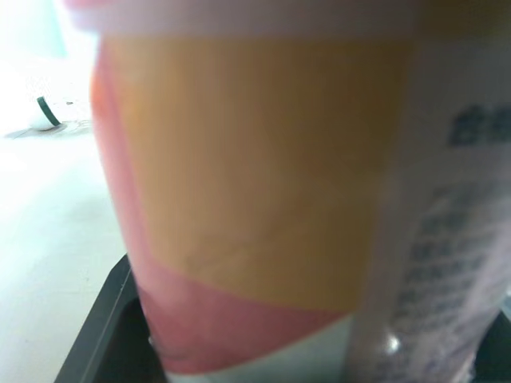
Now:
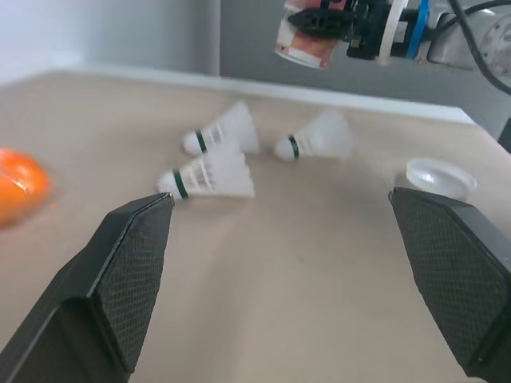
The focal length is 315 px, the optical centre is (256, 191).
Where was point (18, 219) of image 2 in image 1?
out of view
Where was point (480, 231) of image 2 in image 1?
moved
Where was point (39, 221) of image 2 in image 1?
out of view
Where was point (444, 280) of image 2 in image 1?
on the gripper
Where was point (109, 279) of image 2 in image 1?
on the gripper
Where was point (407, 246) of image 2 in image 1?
on the gripper
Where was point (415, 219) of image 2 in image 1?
on the gripper
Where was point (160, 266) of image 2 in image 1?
on the gripper
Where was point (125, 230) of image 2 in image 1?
on the gripper
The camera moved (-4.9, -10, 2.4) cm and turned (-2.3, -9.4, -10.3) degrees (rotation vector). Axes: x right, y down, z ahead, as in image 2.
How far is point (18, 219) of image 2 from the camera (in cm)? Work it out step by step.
In image 1: out of view, so can't triangulate
Estimated depth ~ 24.2 cm
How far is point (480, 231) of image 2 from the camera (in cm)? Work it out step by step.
In image 1: it moved, so can't triangulate
Estimated depth ~ 6.5 cm
